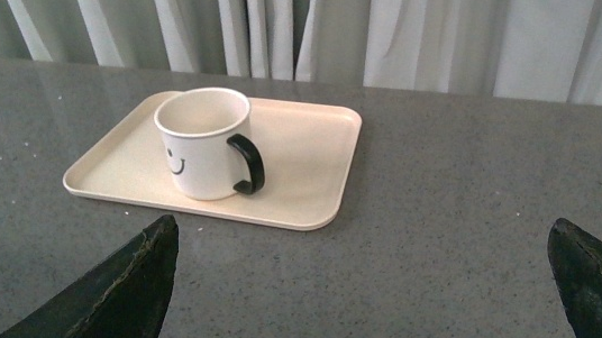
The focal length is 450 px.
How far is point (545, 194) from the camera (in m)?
0.471
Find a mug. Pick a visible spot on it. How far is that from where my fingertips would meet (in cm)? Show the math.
Where the fingertips would meet: pixel (362, 230), depth ≈ 10.0 cm
Mug: pixel (203, 124), depth ≈ 49.3 cm
Forward = object depth - fingertip depth = 49.3 - 10.0 = 39.3 cm
Right of the fingertips ≈ -14.4 cm
Down from the fingertips ≈ -2.9 cm
Total distance = √(forward² + right² + down²) = √(39.3² + (-14.4)² + (-2.9)²) = 42.0 cm
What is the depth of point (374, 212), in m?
0.452
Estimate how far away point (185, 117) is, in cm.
47.9
